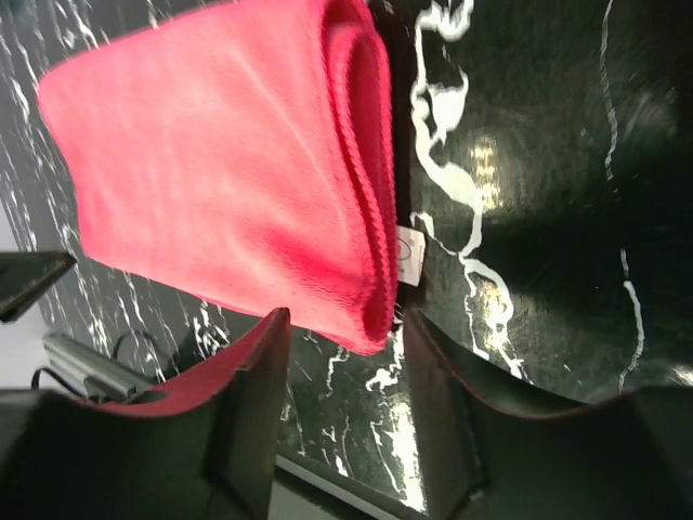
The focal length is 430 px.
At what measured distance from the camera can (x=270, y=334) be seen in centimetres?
11.7

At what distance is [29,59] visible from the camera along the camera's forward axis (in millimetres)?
387

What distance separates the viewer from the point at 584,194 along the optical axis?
0.434 ft

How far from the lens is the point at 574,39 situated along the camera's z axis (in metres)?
0.122

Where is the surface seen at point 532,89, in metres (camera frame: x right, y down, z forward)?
(0.057, -0.055, 0.133)

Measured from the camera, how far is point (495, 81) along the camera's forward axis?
5.49 inches

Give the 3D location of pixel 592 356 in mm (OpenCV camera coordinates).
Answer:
(83, 32, 145)

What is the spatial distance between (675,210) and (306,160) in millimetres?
127

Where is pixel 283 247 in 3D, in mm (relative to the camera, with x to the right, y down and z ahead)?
(-32, -8, 203)

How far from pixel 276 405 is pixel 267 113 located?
0.121 meters

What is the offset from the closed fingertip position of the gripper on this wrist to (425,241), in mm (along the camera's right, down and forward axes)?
(32, -29, 25)

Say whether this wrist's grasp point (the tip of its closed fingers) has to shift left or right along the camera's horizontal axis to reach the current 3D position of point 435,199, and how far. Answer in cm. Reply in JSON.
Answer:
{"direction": "right", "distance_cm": 3.5}

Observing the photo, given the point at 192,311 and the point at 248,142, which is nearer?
the point at 248,142

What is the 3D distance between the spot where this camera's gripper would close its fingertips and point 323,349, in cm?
9.3

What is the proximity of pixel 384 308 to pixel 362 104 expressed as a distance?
0.080 m

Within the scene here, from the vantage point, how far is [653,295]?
128mm

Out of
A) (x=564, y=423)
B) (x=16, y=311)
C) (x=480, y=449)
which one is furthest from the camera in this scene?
(x=16, y=311)

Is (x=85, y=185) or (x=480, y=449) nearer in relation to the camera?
(x=480, y=449)

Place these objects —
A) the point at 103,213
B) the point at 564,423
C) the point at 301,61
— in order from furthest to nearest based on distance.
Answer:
1. the point at 103,213
2. the point at 301,61
3. the point at 564,423

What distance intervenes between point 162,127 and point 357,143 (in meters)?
0.143

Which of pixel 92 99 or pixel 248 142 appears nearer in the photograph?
pixel 248 142

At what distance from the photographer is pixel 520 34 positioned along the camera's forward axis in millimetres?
131

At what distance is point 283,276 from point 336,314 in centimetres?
3.7

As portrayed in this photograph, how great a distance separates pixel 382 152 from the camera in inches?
6.36

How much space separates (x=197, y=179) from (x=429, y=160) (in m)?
0.136

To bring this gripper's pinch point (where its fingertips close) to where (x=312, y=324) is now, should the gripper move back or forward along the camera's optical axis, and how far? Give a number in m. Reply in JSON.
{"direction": "forward", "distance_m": 0.047}

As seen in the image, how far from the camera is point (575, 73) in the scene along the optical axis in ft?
0.408
